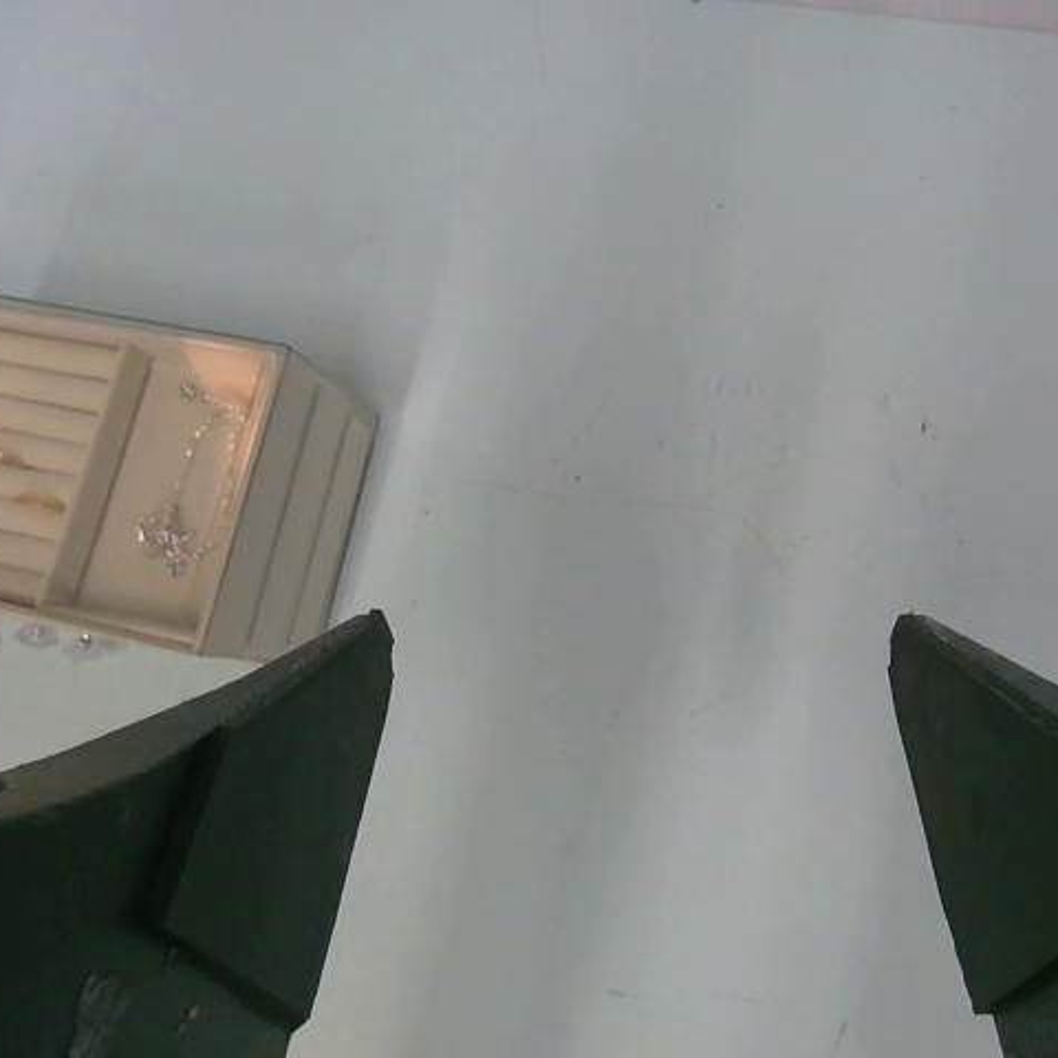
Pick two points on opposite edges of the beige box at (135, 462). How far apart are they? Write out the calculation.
Actual size ≈ 13.7 cm
Endpoints: (106, 632), (159, 326)
Size in pixels = √((159 − 106)² + (632 − 326)²) = 311 px
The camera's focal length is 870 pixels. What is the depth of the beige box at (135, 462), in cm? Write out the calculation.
Distance from the camera = focal length × actual size ÷ size in pixels = 870 × 13.7 ÷ 311 = 38.3 cm
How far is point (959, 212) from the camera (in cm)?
45.4
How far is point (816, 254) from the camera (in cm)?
45.8
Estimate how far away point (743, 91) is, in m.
0.481
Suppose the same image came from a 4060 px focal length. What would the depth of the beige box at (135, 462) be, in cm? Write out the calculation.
Distance from the camera = focal length × actual size ÷ size in pixels = 4060 × 13.7 ÷ 311 = 178.8 cm
